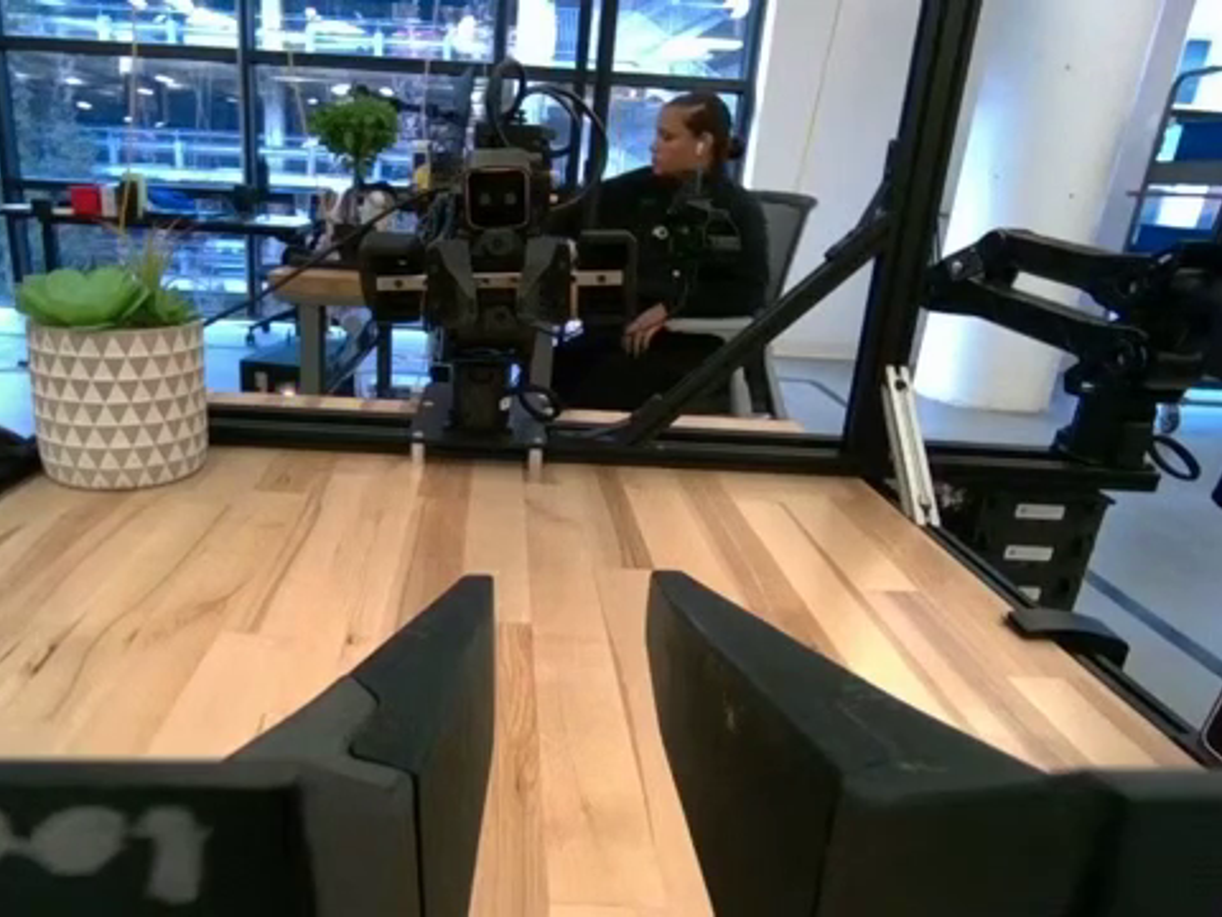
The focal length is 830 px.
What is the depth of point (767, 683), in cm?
7.4
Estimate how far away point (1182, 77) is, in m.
3.35
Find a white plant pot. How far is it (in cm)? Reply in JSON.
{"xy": [118, 380], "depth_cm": 62.7}
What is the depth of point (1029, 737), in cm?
40.8
